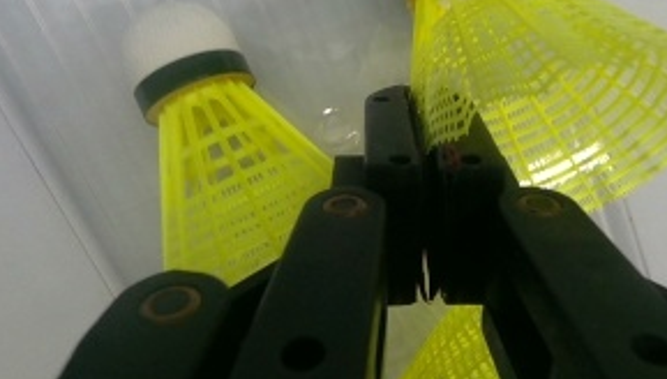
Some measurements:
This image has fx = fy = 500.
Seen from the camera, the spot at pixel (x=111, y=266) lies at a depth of 15.3 centimetres.
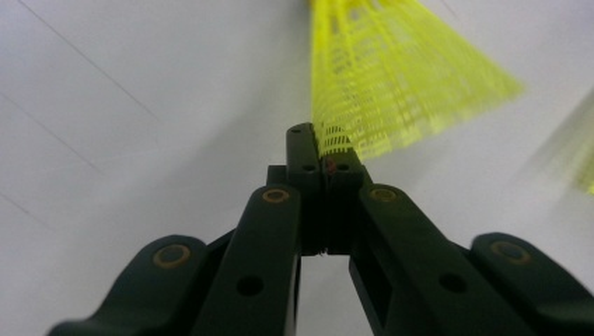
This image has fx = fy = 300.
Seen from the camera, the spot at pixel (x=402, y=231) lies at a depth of 6.5 centimetres.
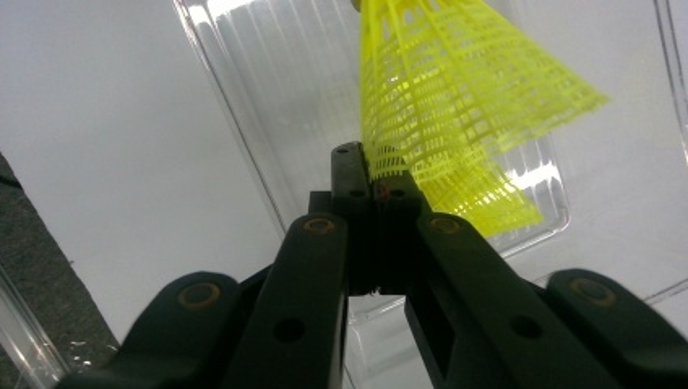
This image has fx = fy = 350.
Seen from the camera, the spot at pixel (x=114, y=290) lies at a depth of 18.9 centimetres.
